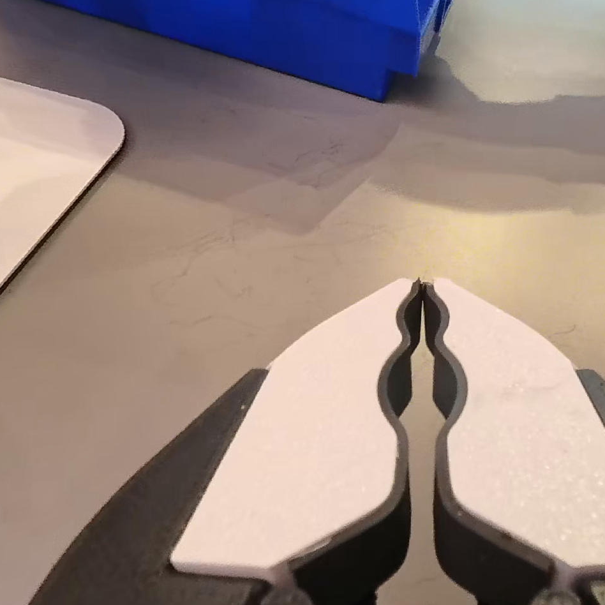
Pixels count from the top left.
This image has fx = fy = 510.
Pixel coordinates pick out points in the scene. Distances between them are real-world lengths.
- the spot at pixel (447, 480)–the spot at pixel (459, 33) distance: 40.7 centimetres
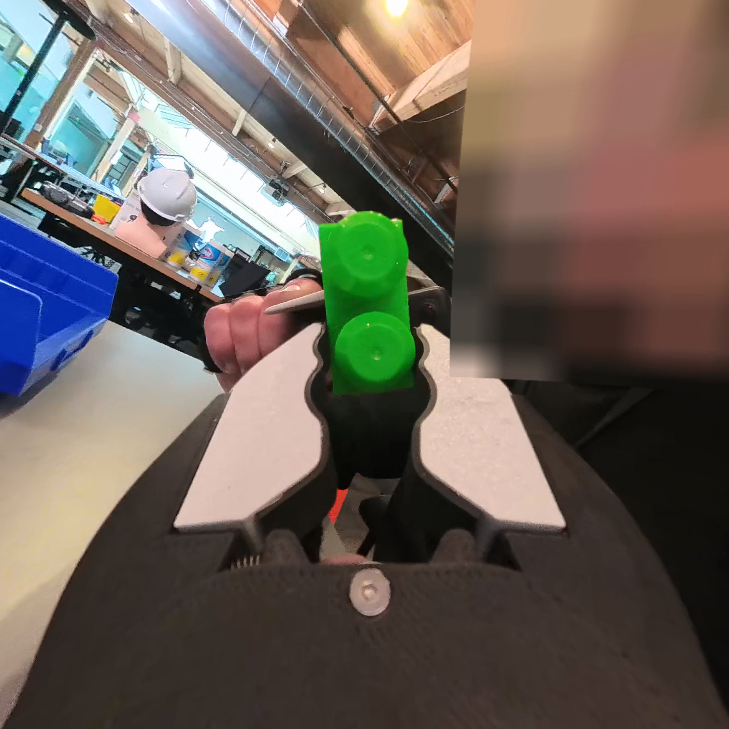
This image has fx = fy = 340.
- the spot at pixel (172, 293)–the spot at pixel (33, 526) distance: 220.6 centimetres
